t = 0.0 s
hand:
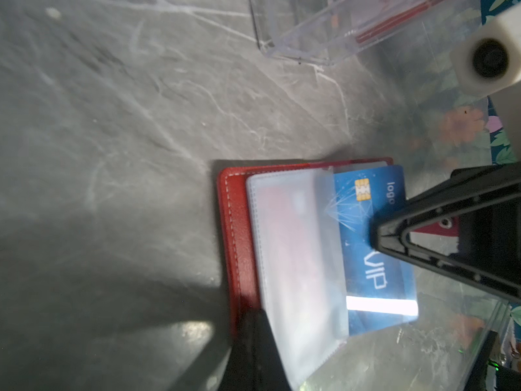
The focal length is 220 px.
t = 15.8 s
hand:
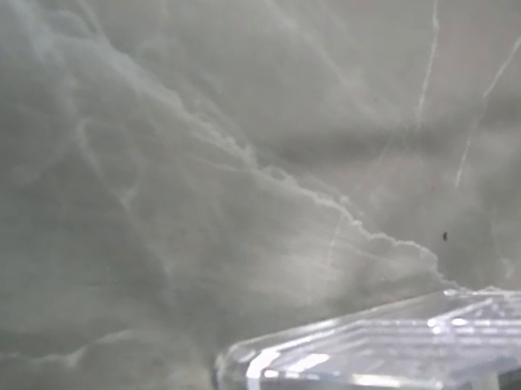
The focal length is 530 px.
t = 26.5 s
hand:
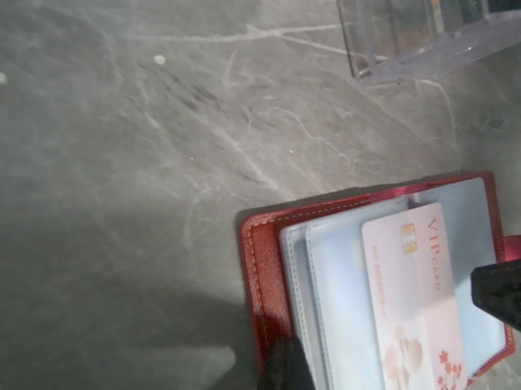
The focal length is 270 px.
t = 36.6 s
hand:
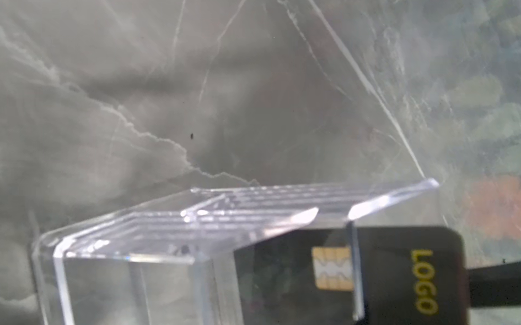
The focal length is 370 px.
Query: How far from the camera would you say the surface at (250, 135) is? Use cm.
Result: Approximately 15.6 centimetres
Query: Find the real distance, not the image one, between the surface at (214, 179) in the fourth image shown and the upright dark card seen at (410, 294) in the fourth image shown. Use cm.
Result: Approximately 6.7 centimetres
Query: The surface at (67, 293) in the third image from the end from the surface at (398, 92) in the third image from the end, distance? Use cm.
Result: Approximately 8.0 centimetres
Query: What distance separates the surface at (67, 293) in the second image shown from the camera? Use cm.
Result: Approximately 9.8 centimetres
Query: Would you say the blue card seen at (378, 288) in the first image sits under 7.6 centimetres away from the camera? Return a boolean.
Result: False
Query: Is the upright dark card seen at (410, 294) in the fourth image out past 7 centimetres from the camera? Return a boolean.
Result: True
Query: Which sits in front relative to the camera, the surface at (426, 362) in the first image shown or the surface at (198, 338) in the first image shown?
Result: The surface at (198, 338) in the first image shown
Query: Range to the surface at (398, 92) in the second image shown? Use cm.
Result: Approximately 12.5 centimetres
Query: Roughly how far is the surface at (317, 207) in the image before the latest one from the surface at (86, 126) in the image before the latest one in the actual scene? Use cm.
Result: Approximately 7.8 centimetres
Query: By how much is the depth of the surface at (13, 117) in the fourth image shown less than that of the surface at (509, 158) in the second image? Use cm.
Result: 5.3 centimetres
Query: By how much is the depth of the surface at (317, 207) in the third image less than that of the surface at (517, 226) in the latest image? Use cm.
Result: 35.2 centimetres
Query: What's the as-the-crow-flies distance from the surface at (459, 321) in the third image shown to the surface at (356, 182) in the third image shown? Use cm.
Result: Approximately 9.0 centimetres
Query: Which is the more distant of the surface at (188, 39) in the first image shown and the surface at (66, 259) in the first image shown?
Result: The surface at (188, 39) in the first image shown
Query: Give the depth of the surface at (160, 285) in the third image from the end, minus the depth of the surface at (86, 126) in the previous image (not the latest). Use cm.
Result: 2.0 centimetres
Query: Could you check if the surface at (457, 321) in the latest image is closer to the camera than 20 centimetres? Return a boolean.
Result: True
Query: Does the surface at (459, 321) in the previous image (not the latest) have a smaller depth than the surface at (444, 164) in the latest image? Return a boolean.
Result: True
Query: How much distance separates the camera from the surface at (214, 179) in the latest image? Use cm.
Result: Approximately 13.9 centimetres
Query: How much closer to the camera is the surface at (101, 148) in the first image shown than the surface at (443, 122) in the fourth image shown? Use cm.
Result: 24.1 centimetres
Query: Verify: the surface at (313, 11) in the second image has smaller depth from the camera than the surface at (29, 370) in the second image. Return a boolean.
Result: False
